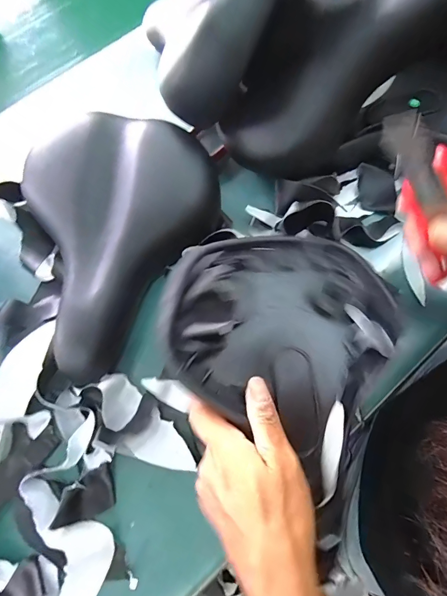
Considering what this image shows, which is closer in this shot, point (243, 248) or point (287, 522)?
point (287, 522)

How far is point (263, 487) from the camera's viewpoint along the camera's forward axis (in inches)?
8.05

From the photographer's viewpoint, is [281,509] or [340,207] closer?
[281,509]

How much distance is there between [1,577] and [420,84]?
23.34 inches

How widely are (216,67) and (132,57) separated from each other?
0.638ft

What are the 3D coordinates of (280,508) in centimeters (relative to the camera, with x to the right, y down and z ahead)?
(3.5, 11.6, 19.9)

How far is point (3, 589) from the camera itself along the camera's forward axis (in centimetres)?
31.4

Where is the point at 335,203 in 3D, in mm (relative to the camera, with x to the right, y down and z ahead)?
(124, -104, 353)

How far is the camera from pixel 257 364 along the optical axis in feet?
0.86

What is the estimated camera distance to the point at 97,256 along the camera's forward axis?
0.32 m

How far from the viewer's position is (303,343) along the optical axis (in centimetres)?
27.4

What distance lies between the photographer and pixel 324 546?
0.24 m

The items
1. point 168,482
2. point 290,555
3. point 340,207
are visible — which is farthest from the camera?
point 340,207

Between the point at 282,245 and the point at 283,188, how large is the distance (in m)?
0.09

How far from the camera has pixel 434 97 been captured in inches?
12.69

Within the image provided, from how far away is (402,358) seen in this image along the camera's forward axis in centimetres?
34.2

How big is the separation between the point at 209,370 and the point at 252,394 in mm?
34

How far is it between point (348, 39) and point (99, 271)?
0.949 ft

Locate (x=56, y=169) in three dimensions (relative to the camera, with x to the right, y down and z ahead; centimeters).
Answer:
(-15.0, -12.3, 33.6)

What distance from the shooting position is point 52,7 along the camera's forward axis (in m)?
0.49

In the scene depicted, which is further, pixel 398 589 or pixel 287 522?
pixel 398 589

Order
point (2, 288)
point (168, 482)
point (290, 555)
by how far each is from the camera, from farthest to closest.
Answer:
point (2, 288), point (168, 482), point (290, 555)

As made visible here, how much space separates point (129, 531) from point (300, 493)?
18.0cm
